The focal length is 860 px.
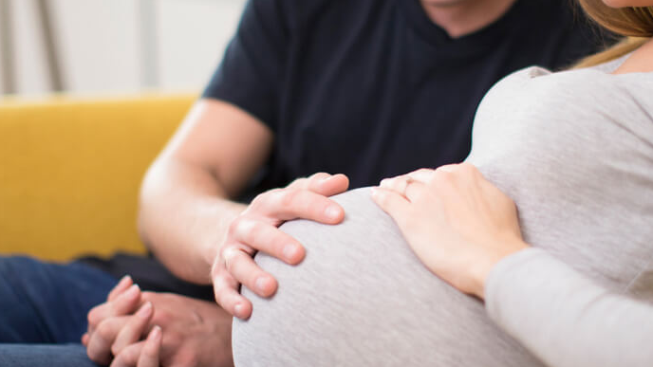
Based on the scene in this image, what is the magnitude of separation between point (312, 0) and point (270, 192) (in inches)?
20.8

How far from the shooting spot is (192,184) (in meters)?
1.29

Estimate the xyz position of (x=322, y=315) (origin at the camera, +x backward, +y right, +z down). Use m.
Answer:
(-0.81, 0.00, 0.12)

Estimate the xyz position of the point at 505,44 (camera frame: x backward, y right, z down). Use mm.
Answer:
(-1217, 256, -200)

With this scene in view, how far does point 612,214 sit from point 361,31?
65 centimetres

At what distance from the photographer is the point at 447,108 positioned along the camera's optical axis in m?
1.21

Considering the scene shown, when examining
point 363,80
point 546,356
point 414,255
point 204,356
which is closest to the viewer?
point 546,356

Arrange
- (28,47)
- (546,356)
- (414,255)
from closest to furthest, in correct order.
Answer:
(546,356), (414,255), (28,47)

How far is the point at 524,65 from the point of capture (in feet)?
3.94

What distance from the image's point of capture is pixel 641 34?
97 cm

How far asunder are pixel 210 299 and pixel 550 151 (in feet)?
1.96

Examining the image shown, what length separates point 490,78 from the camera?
120 cm

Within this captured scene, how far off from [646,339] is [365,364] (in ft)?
0.84

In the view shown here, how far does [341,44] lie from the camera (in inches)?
52.7

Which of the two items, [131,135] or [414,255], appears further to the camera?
[131,135]

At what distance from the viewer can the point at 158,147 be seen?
1.51 meters

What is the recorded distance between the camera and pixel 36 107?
1.47 metres

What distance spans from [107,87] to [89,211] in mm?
2243

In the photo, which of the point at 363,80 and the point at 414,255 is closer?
the point at 414,255

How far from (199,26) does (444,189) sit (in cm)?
202

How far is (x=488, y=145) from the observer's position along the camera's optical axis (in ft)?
2.79

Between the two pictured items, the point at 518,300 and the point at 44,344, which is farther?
the point at 44,344

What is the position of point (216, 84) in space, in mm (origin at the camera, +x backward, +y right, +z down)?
(-1399, -176, -159)
